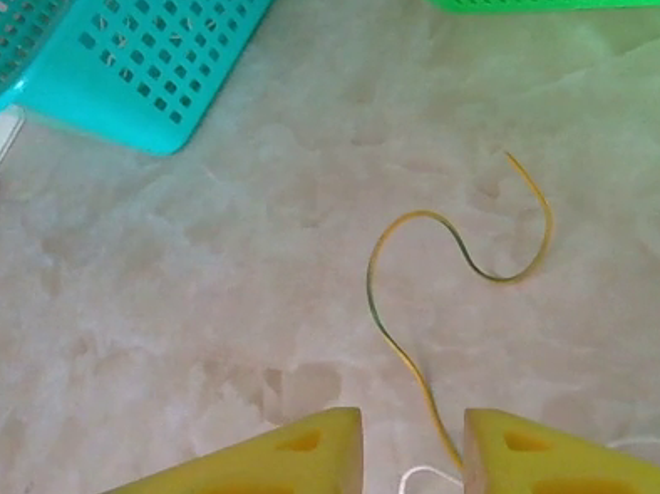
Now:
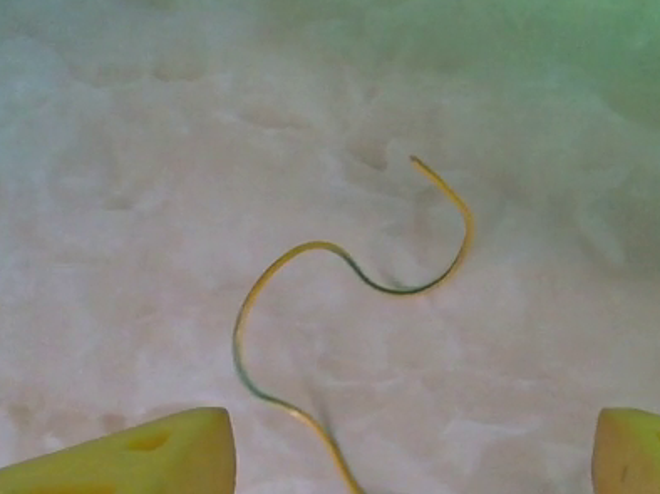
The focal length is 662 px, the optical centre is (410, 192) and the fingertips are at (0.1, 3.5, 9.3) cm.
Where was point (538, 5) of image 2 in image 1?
[619, 89]
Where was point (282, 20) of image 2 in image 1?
[442, 106]
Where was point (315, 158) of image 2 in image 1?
[450, 191]
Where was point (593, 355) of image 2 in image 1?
[641, 330]
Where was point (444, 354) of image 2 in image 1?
[524, 327]
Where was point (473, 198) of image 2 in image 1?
[559, 215]
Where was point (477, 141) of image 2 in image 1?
[567, 177]
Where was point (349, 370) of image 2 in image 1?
[450, 339]
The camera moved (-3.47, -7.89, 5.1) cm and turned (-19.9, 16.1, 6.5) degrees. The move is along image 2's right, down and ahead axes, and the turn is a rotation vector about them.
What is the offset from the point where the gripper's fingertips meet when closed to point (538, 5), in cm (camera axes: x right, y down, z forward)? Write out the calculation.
In image 1: (619, 89)
Lens distortion: small
Corrected for the turn = (619, 89) rotated by (19.9, -16.1, -6.5) degrees = (411, -176)
Disparity in y = -176 - 5 = -181 px
Pixels from centre = -176 - 192 = -368 px
Depth = (focal length * move down - pixels from centre * move ahead) / disparity = (662 * (-7.89) - (-368) * 5.1) / (-181) = (-5223.18 - (-1876.8)) / (-181) = -3346.38 / (-181) = 18.5 cm
Right of the camera = (x - centre x) * depth / focal length = (538 - 410) * 18.5 / 662 = 3.6 cm
Down from the camera = (y - centre y) * depth / focal length = (5 - 192) * 18.5 / 662 = -5.2 cm
Offset = (right, down, depth) - fingertips = (3.6, -5.2, 18.5) - (0.1, 3.5, 9.3) = (3.5, -8.7, 9.2) cm
Between the fingers? no
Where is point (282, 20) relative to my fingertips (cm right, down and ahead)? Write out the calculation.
In image 1: (442, 106)
Lens distortion: small
Corrected for the turn = (442, 106) rotated by (19.9, -16.1, -6.5) degrees = (218, -150)
Disparity in y = -150 - 20 = -170 px
Pixels from centre = -150 - 192 = -342 px
Depth = (focal length * move down - pixels from centre * move ahead) / disparity = (662 * (-7.89) - (-342) * 5.1) / (-170) = (-5223.18 - (-1744.2)) / (-170) = -3478.98 / (-170) = 20.5 cm
Right of the camera = (x - centre x) * depth / focal length = (282 - 410) * 20.5 / 662 = -4.0 cm
Down from the camera = (y - centre y) * depth / focal length = (20 - 192) * 20.5 / 662 = -5.3 cm
Offset = (right, down, depth) - fingertips = (-4.0, -5.3, 20.5) - (0.1, 3.5, 9.3) = (-4.1, -8.8, 11.2) cm
Between the fingers? no
